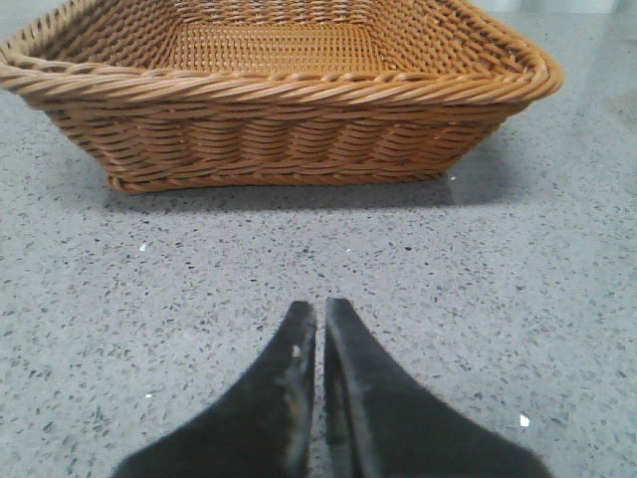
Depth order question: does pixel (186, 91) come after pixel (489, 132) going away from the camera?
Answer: No
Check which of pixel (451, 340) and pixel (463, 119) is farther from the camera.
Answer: Pixel (463, 119)
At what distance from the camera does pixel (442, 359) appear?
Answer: 6.5 inches
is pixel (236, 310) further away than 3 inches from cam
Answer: Yes
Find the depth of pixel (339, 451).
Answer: 3.5 inches
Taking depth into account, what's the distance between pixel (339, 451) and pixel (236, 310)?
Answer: 3.8 inches
